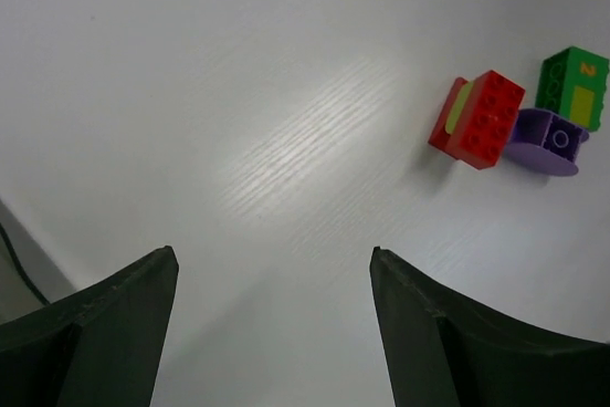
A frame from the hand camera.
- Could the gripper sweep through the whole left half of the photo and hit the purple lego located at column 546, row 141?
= no
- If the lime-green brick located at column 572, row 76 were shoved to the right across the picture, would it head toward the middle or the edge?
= the edge
